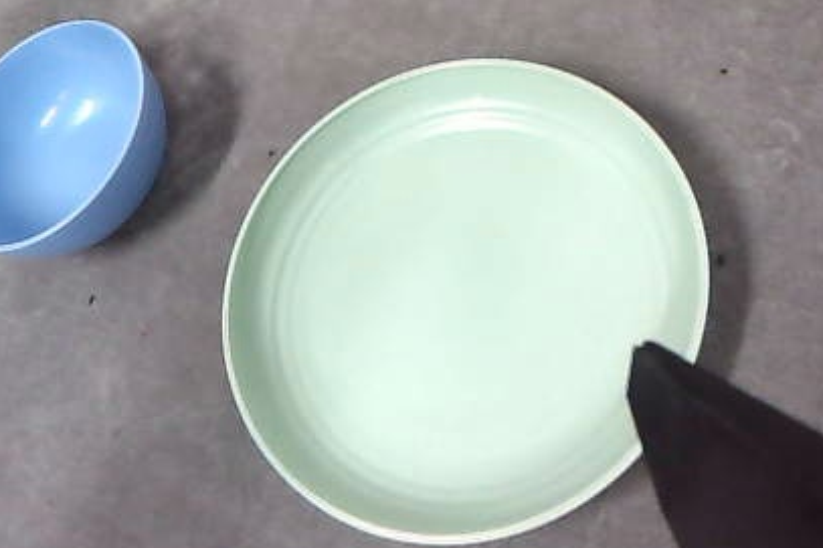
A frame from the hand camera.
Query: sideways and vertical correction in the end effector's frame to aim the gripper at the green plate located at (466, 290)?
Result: The gripper should go 68 millimeters to the right and 116 millimeters down.
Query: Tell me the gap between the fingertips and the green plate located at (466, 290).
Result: Something like 263 millimeters.
